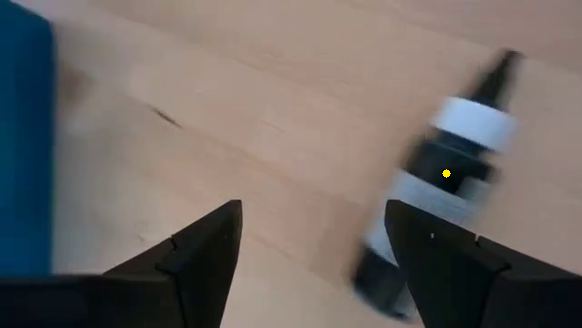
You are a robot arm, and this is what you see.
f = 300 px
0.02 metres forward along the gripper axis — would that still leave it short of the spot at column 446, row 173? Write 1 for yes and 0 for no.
0
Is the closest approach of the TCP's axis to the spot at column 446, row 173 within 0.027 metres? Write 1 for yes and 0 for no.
0
